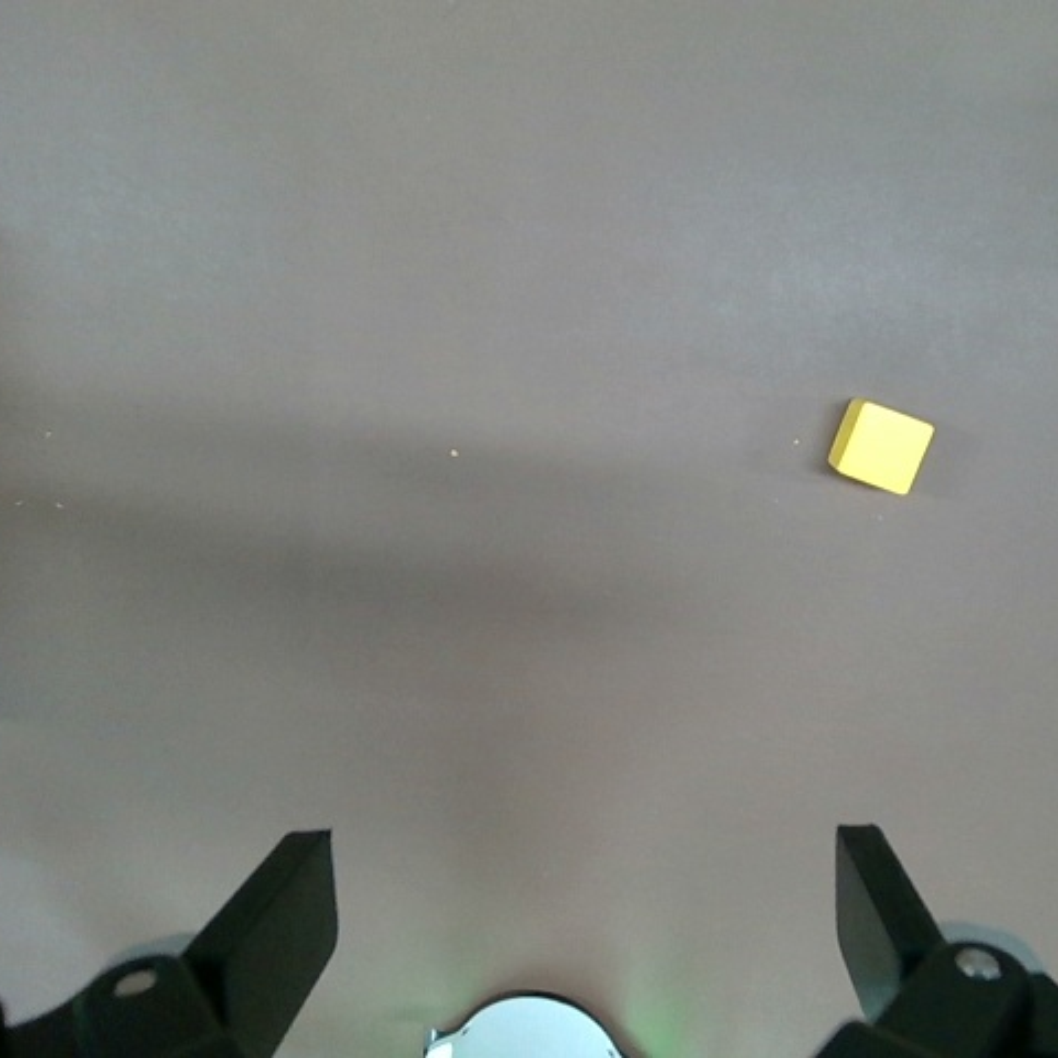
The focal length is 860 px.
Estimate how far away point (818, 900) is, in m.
0.69
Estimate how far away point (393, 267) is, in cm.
60.0
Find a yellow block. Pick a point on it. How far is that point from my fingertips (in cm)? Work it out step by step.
Where the fingertips would meet: pixel (586, 842), depth ~ 16.4 cm
Yellow block: pixel (880, 446), depth ~ 56.1 cm
Ahead = object depth - fingertip depth = 56.1 - 16.4 = 39.7 cm
Right of the fingertips ~ 16.7 cm
Down from the fingertips ~ -11.6 cm
Distance = sqrt(ahead**2 + right**2 + down**2) = sqrt(39.7**2 + 16.7**2 + (-11.6)**2) = 44.6 cm
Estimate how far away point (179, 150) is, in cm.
59.2
